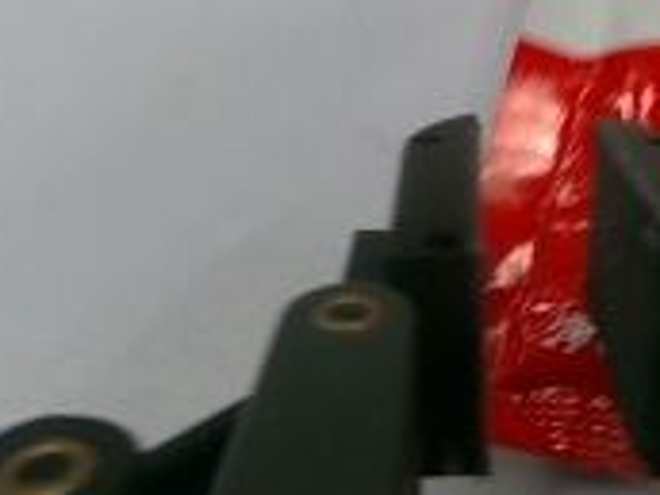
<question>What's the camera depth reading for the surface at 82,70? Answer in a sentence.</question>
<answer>The scene depth at the surface at 82,70 is 15.6 centimeters.</answer>
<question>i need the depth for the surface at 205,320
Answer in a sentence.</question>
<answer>The scene depth at the surface at 205,320 is 13.3 centimeters.</answer>
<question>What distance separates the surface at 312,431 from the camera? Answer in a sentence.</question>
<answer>The surface at 312,431 has a depth from the camera of 6.2 centimeters.</answer>
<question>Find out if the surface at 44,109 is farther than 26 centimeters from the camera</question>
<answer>Nope.</answer>
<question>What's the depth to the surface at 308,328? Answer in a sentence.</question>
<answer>From the look of it, the surface at 308,328 is 7.4 centimeters from the camera.</answer>
